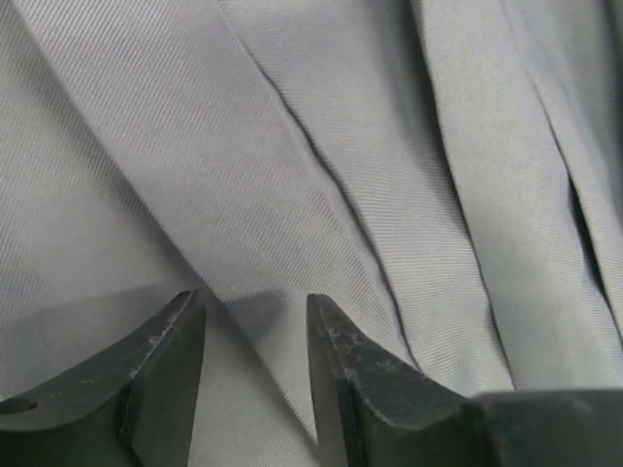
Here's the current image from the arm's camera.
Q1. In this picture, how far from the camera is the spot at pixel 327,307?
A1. 5.0 in.

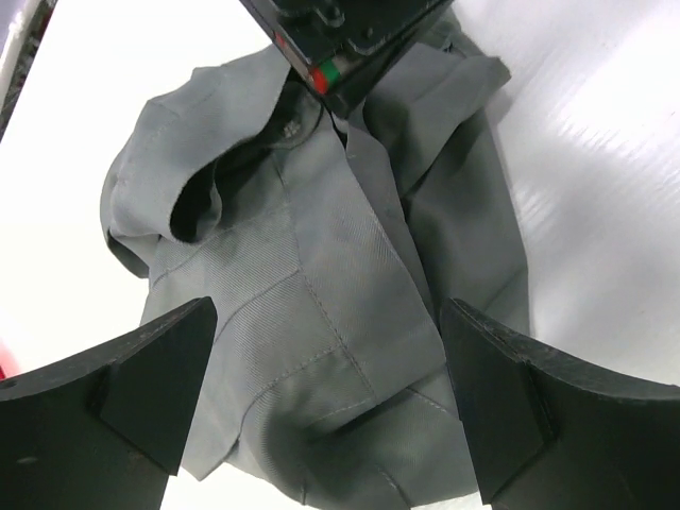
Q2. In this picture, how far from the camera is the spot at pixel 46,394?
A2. 2.7 in.

